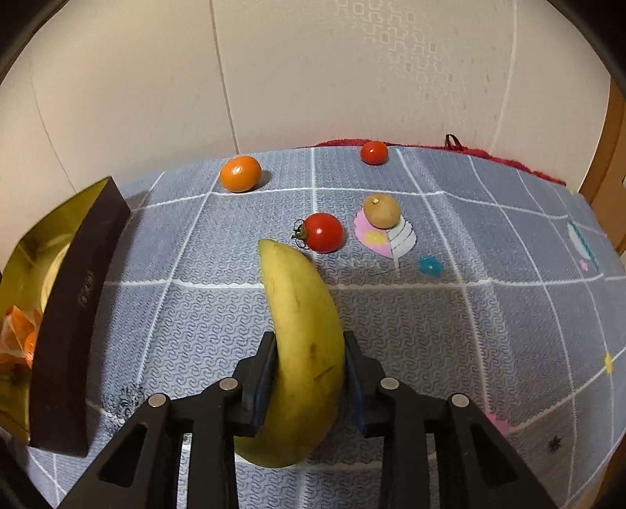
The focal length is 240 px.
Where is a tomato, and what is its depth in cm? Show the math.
Position in the image: (320, 230)
Opposite edges: (314, 250), (324, 212)
Size in pixels = √((324 - 314)² + (250 - 212)²) = 39 px
True size ≈ 2.7 cm
Distance = focal length · true size / size in pixels = 240 · 2.7 / 39 = 16.6 cm
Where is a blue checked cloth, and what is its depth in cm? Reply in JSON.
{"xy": [186, 327], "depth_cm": 13.8}
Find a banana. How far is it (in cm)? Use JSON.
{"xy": [301, 416], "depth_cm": 8.7}
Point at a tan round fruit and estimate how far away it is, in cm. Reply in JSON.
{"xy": [381, 209], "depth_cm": 16.5}
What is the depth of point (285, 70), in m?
0.212
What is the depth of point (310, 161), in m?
0.246
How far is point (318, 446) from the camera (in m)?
0.090
